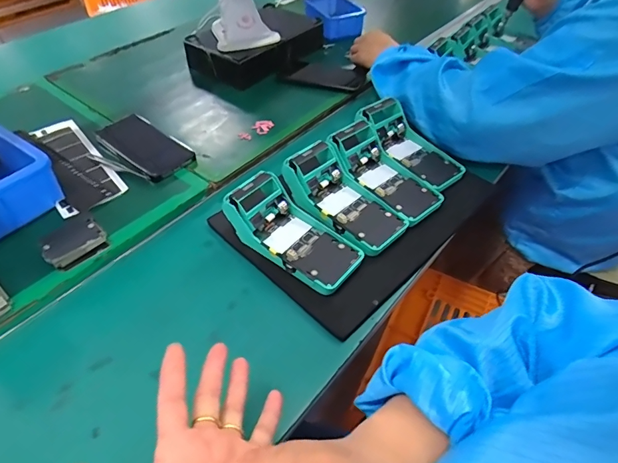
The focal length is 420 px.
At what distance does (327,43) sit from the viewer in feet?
2.89

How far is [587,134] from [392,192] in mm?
259

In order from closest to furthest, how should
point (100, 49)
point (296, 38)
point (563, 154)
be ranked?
point (563, 154) → point (296, 38) → point (100, 49)

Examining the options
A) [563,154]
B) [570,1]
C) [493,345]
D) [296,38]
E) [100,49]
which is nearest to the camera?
[493,345]

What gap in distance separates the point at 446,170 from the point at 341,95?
0.26 m

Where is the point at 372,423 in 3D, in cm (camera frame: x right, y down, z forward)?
(4.4, 13.4, 29.2)

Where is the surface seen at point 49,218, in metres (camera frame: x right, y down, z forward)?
(-0.342, -0.017, 0.553)

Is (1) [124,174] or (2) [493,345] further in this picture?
(1) [124,174]

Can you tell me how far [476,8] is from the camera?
107.2cm

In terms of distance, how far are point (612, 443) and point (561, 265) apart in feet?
2.05

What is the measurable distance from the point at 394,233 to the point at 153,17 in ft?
6.41

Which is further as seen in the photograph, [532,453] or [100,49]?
[100,49]

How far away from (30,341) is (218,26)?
2.034 feet

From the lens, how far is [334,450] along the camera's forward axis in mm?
256

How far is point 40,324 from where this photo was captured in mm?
450

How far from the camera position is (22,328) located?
0.45 m

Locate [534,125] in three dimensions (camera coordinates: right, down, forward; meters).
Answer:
(0.289, -0.137, 0.538)

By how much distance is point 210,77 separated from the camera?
794mm

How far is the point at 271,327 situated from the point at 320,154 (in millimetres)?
250

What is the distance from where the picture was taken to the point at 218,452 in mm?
275

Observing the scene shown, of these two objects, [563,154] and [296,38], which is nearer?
[563,154]

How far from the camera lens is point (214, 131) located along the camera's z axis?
2.424 feet

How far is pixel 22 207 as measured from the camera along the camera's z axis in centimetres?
52.1
